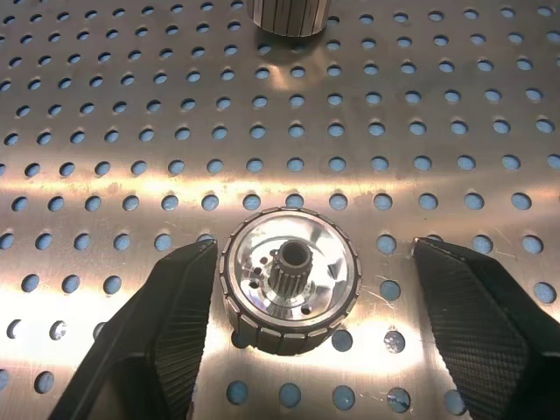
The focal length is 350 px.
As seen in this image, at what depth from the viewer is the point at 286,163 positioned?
0.141 m

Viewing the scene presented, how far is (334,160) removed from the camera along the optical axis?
0.459 feet

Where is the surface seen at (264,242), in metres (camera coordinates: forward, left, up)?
(0.104, 0.002, -0.010)

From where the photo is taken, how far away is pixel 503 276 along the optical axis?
7.4cm

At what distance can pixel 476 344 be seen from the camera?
71 millimetres

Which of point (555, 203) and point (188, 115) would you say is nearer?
point (555, 203)

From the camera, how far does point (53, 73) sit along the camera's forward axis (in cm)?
17.2

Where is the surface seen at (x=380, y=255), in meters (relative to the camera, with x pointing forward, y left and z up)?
(0.121, -0.038, -0.015)

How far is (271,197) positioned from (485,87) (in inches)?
4.37

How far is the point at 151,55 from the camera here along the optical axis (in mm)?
174

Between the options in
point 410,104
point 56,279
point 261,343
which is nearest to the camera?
point 261,343

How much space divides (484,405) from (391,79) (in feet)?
0.442

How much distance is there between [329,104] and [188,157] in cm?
6.6

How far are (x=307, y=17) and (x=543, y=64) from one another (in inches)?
4.34

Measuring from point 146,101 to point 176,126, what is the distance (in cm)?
2.2

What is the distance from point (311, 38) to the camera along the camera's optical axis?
17.2cm

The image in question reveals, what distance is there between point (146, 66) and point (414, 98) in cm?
12.8

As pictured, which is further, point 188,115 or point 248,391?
point 188,115

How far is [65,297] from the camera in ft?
0.393

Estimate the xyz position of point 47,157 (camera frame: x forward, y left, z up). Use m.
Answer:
(0.148, 0.096, 0.023)

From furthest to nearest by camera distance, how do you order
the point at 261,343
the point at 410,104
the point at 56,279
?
the point at 410,104 → the point at 56,279 → the point at 261,343

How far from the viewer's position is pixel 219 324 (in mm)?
115

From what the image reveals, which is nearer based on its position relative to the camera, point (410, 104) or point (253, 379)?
point (253, 379)
